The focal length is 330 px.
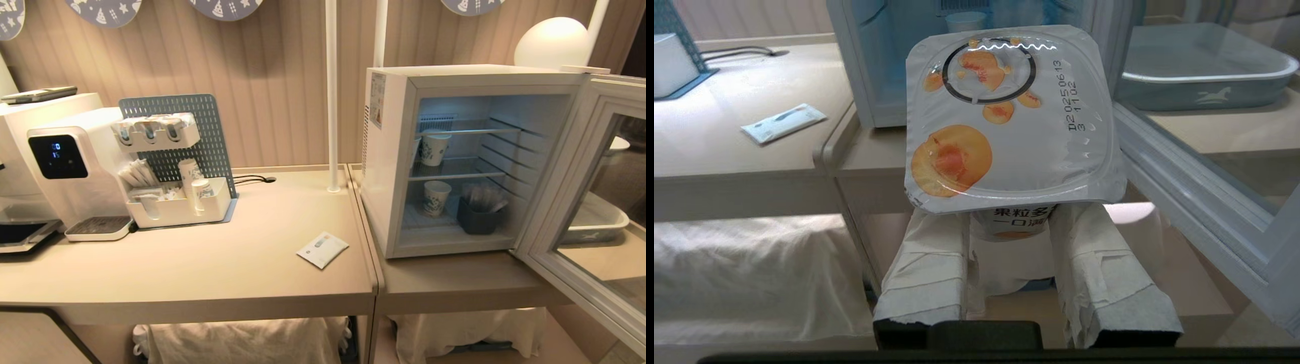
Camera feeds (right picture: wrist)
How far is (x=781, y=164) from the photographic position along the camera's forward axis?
50.2cm

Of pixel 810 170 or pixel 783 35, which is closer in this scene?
pixel 810 170

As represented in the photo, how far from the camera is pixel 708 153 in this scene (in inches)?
21.16

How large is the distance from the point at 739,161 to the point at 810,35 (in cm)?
67.3

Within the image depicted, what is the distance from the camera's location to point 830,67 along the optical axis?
84.0 centimetres

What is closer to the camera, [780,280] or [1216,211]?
[1216,211]

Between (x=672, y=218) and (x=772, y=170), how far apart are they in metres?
0.224

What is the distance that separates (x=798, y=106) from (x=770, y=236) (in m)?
0.357

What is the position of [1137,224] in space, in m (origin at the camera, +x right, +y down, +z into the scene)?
(0.350, 0.087, 0.718)

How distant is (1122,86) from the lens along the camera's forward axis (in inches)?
17.51

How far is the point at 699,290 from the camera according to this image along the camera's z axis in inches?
32.58

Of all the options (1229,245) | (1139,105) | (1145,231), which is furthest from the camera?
(1145,231)

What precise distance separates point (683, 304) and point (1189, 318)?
128.7cm

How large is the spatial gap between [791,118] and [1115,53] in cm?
56.0

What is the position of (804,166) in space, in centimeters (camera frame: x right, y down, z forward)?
(-26.4, -2.7, 49.6)

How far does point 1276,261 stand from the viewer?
0.247m

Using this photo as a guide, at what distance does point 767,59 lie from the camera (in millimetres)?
926

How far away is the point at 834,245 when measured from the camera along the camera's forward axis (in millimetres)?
777

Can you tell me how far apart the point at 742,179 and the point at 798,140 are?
10.2 centimetres

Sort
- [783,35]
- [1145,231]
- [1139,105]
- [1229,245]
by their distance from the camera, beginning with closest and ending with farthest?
1. [1229,245]
2. [1139,105]
3. [1145,231]
4. [783,35]

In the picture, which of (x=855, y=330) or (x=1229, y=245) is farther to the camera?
(x=855, y=330)

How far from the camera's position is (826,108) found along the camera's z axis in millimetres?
645

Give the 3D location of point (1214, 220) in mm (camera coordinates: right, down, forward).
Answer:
(215, 34, 296)
